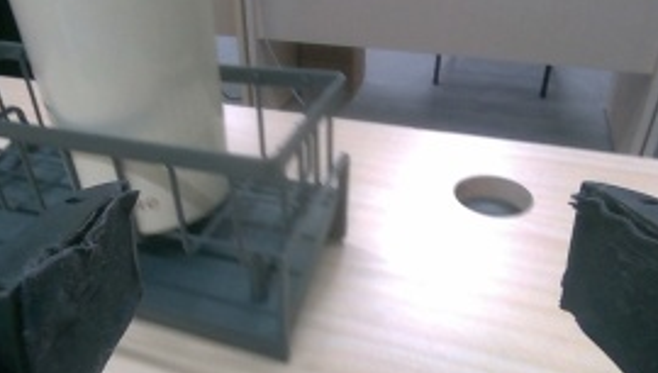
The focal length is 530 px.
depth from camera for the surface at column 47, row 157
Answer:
About 0.331m.
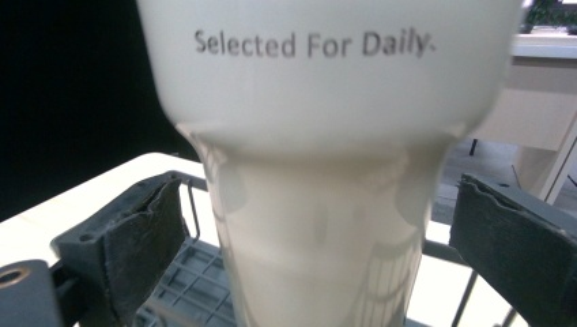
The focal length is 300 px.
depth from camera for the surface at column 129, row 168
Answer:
About 0.447m.
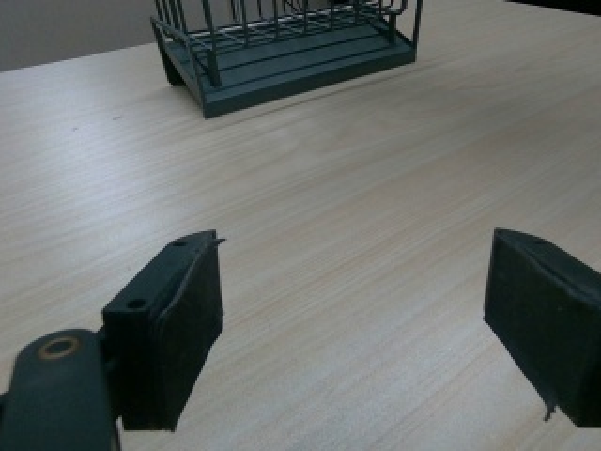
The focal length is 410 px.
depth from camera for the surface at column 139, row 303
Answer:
About 0.070m.
